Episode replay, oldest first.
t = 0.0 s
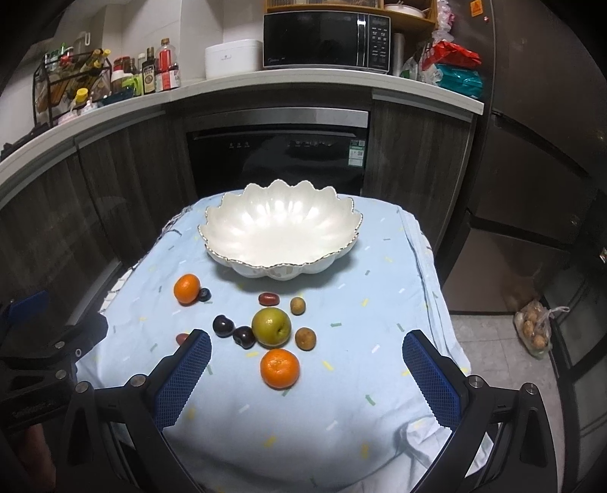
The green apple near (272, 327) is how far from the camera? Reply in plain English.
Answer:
Around 25.7 cm.
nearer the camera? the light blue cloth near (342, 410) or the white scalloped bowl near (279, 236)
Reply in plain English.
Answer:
The light blue cloth, by the look of it.
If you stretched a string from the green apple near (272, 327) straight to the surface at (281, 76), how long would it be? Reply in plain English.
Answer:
Close to 59.5 cm.
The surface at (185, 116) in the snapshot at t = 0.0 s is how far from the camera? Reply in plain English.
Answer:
Its depth is about 57.2 cm.
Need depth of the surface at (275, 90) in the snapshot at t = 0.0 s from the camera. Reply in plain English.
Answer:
Estimated at 51.2 cm.
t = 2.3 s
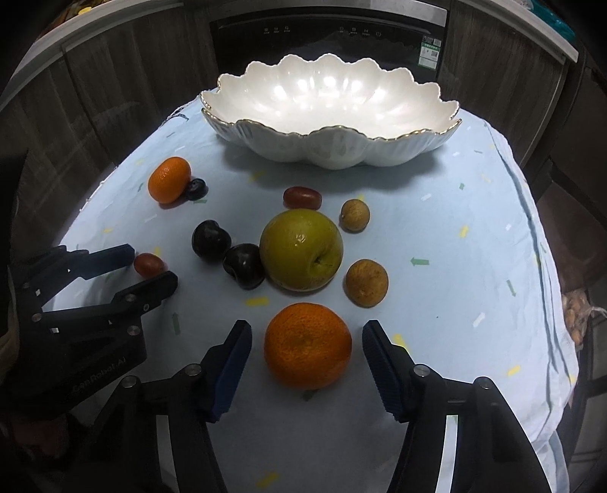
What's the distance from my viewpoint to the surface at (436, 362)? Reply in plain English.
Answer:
11.7 cm, roughly.
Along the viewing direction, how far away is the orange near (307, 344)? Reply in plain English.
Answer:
About 9.4 cm.
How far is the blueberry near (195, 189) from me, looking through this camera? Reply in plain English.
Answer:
That's 18.8 cm.
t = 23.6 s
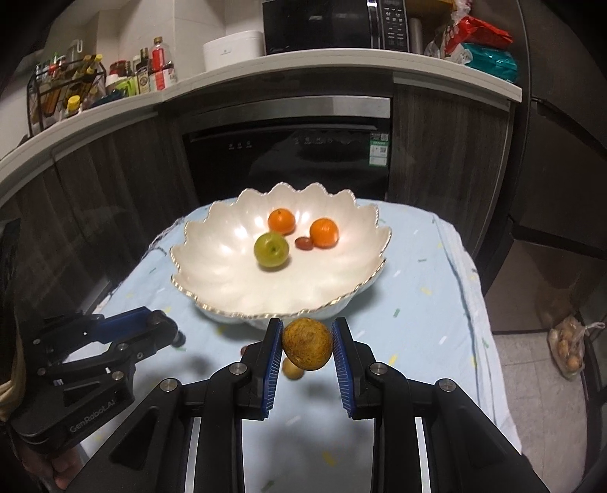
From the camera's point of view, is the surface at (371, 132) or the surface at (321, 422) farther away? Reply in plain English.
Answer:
The surface at (371, 132).
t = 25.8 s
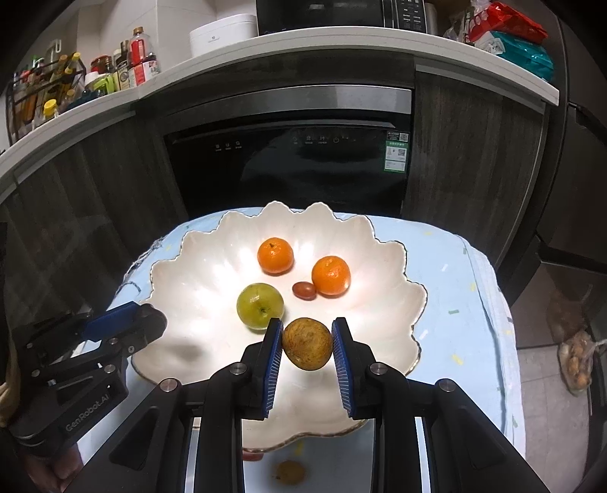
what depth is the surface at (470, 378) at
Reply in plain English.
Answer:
It's about 16.9 cm away.
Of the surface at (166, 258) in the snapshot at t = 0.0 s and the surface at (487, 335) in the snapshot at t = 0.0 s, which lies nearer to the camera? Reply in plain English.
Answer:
Closer: the surface at (166, 258) in the snapshot at t = 0.0 s
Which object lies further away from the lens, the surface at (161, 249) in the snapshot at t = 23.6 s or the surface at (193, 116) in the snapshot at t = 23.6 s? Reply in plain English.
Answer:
It's the surface at (193, 116) in the snapshot at t = 23.6 s.
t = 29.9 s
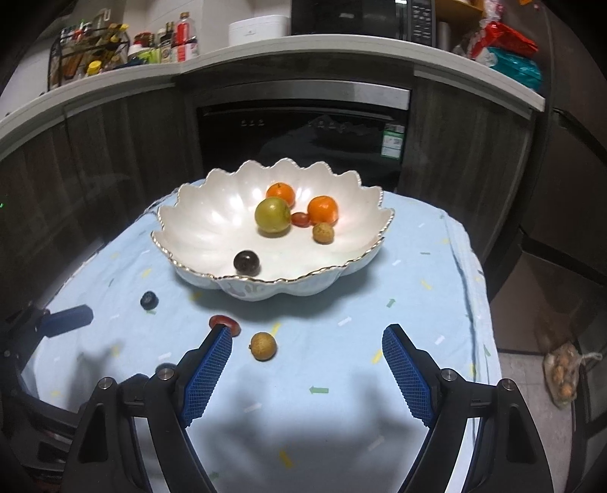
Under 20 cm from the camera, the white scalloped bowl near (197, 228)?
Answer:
no
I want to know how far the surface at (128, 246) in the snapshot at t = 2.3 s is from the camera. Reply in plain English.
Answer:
It's 15.0 cm away.
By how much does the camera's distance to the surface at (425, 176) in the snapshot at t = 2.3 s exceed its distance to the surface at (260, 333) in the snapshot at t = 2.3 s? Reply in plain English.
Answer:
That's about 6.6 cm.
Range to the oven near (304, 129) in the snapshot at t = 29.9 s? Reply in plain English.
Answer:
50.9 cm from the camera.
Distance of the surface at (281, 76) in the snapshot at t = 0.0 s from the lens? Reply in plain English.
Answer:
Its depth is about 46.1 cm.
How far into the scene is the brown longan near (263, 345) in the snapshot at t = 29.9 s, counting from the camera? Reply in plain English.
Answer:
Roughly 17.4 cm from the viewpoint.
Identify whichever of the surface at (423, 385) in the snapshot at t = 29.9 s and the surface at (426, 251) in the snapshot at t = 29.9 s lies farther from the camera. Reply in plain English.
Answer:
The surface at (426, 251) in the snapshot at t = 29.9 s, I'd say.
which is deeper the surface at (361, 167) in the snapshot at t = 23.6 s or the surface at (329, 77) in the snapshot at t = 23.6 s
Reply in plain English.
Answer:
The surface at (361, 167) in the snapshot at t = 23.6 s is deeper.
